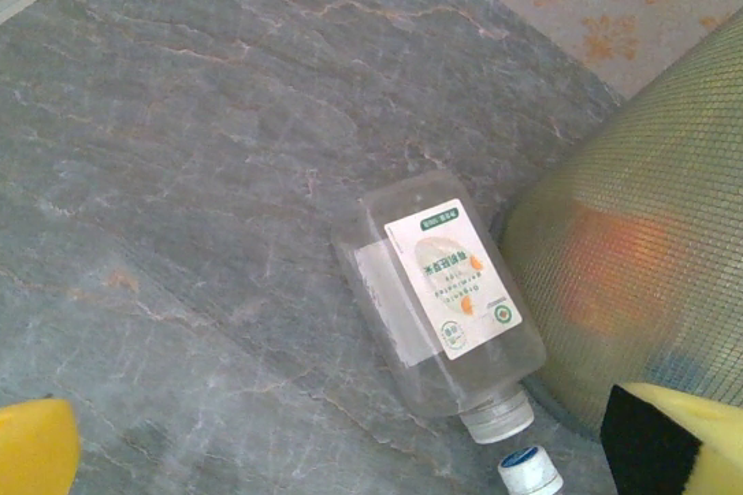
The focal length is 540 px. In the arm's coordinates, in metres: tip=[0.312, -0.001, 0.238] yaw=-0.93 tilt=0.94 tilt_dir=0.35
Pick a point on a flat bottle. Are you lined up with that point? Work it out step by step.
Flat bottle: pixel (445, 296)
Where the gripper would land if it went straight down: (186, 446)
Error right in the image ≈ 0.136 m
Error up in the image ≈ 0.082 m
Image right, in the arm's axes = (cos(yaw), sin(yaw)) = (cos(-0.93), sin(-0.93)) = (0.598, -0.802)
Image up, in the arm's axes = (-sin(yaw), cos(yaw)) = (0.802, 0.598)
Move = error right * image right + error up * image up = 0.136 * (0.598, -0.802) + 0.082 * (0.802, 0.598) = (0.147, -0.060) m
Target = tip + move = (0.312, -0.001) + (0.147, -0.060) = (0.459, -0.061) m
Length of the move = sqrt(0.147^2 + (-0.060)^2) = 0.159 m
Lined up (within 0.02 m)? 0.159 >= 0.02, so no
